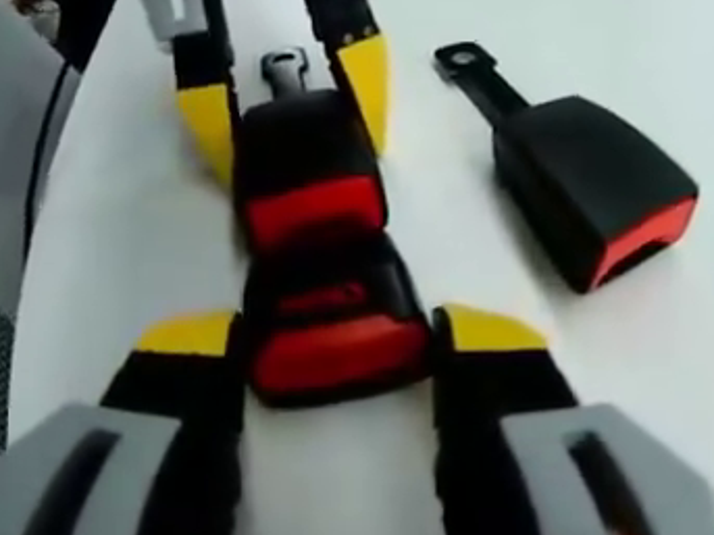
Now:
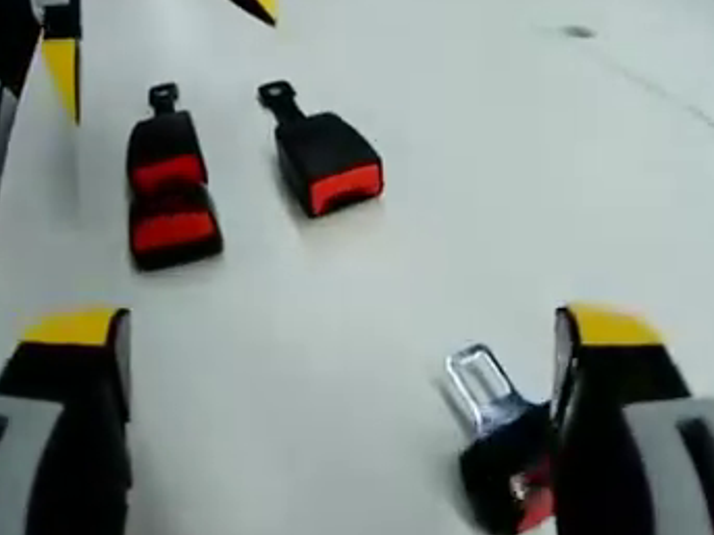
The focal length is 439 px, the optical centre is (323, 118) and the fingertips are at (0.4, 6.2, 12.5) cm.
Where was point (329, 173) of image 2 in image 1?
[627, 218]
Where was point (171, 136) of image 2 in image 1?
[316, 139]
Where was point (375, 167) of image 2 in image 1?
[691, 202]
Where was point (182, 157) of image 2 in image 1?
[343, 181]
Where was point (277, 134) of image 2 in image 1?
[500, 135]
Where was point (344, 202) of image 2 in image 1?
[634, 261]
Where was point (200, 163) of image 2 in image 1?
[378, 190]
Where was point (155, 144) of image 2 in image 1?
[285, 154]
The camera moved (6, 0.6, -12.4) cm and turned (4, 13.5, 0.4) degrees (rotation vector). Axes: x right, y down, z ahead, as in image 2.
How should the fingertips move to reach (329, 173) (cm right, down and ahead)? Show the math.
In image 1: (627, 218)
Lens distortion: too large to triangulate
Depth by eye: about 24.1 cm
Right of the camera = (x - centre x) * depth / focal length = (329 - 323) * 24.1 / 439 = 0.3 cm
Down from the camera = (y - centre y) * depth / focal length = (173 - 118) * 24.1 / 439 = 3.0 cm
Offset = (right, down, depth) - fingertips = (0.3, 3.0, 24.1) - (0.4, 6.2, 12.5) = (-0.1, -3.2, 11.6) cm
Would closing now pinch that exact spot? no
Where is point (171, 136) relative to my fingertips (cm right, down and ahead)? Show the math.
In image 1: (316, 139)
Lens distortion: too large to triangulate
Depth by eye: about 27.3 cm
Right of the camera: about -9.8 cm
Down from the camera: about 1.2 cm
Offset = (right, down, depth) - fingertips = (-9.8, 1.2, 27.3) - (0.4, 6.2, 12.5) = (-10.2, -5.0, 14.8) cm
Would closing now pinch that exact spot? no
